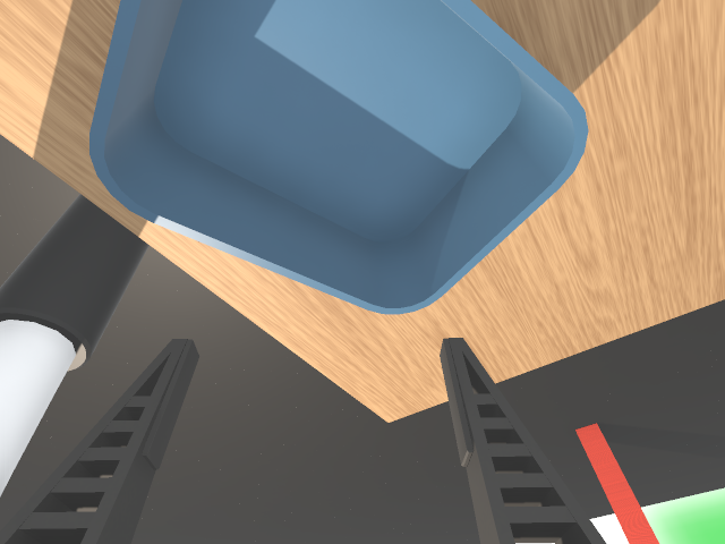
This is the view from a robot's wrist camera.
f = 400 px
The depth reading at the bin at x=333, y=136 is 25.9cm.
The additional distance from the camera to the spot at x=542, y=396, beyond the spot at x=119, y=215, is 178.0cm.
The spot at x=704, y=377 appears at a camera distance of 205.5cm.
